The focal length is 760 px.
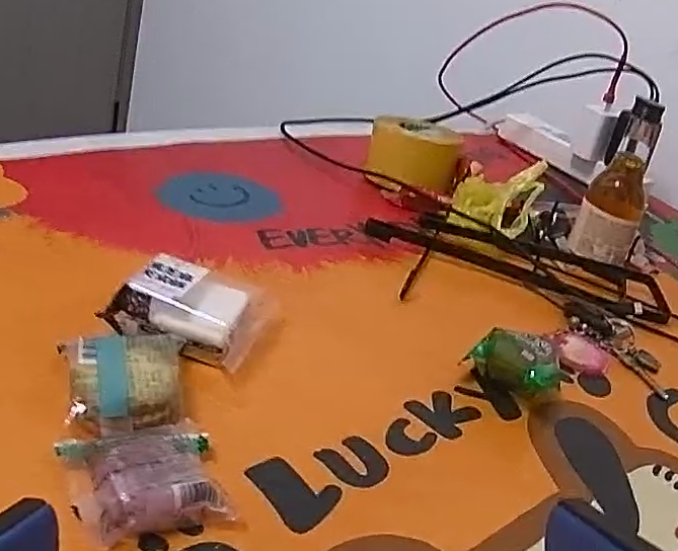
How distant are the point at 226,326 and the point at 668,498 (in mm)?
246

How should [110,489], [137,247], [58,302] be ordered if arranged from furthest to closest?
[137,247], [58,302], [110,489]

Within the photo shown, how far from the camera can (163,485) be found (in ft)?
0.869

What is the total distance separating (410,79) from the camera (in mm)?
1208

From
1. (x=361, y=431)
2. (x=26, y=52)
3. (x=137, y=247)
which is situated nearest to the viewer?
(x=361, y=431)

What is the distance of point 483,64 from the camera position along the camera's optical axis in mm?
1082

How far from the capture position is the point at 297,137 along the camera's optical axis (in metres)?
0.727

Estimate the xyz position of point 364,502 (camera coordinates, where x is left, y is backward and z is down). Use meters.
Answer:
(-0.011, -0.313, 0.097)

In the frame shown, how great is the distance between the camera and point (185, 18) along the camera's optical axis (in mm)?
1789

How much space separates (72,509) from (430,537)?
0.481 ft

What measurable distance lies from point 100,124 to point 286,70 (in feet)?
2.862

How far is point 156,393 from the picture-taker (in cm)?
31.4

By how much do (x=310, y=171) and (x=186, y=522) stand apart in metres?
0.411

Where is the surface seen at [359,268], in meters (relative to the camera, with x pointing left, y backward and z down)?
(-0.013, -0.504, -0.004)

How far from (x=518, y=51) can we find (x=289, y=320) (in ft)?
2.467

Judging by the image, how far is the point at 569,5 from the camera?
0.963m

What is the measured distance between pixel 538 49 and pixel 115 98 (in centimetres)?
146.3

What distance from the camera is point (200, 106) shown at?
1.775 m

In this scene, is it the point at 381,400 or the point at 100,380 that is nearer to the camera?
the point at 100,380

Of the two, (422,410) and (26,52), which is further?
(26,52)

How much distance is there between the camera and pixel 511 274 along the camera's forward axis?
531 mm

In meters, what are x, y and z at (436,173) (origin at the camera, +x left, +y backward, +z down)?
(-0.082, -0.633, -0.086)

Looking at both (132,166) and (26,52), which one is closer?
(132,166)
